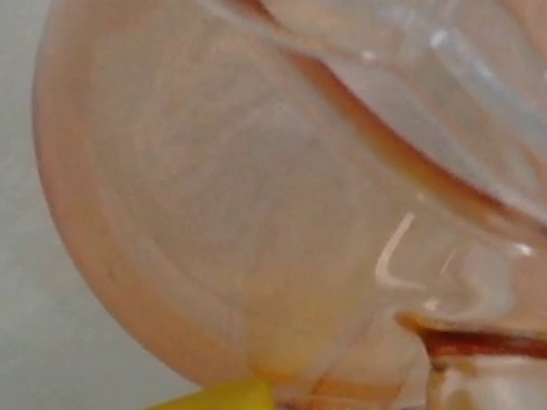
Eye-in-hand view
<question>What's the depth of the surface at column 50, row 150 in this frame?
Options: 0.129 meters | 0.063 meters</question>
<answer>0.129 meters</answer>
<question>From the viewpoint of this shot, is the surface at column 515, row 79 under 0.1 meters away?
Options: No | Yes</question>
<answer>No</answer>
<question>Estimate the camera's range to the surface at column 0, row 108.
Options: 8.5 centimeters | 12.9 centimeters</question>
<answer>12.9 centimeters</answer>
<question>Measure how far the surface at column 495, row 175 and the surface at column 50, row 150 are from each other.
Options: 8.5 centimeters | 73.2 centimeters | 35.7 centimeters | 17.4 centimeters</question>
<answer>8.5 centimeters</answer>
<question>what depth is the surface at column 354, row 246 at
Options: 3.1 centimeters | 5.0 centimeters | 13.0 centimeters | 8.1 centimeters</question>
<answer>13.0 centimeters</answer>
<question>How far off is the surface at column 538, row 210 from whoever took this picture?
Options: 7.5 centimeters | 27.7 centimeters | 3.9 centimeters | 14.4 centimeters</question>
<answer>14.4 centimeters</answer>
